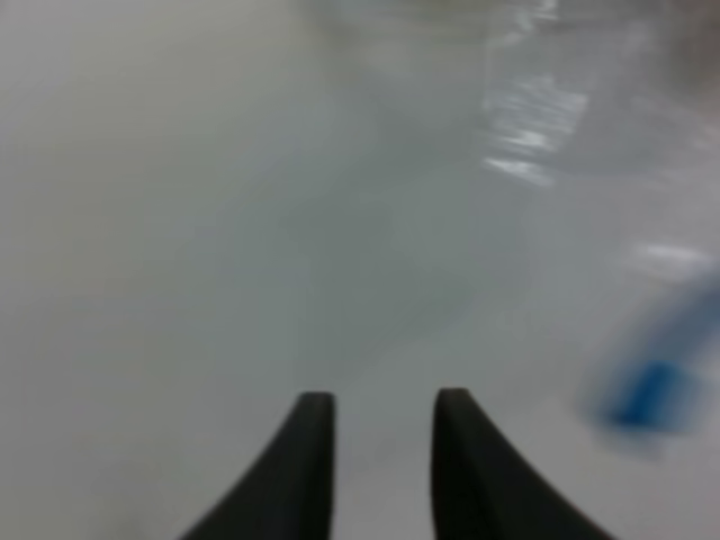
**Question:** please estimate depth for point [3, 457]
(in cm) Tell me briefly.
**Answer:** The camera is separated from point [3, 457] by 21.0 centimeters.

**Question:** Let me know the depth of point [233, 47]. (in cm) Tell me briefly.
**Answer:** From where the picture was taken, point [233, 47] is about 24.2 centimeters away.

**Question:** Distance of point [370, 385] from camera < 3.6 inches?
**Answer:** no

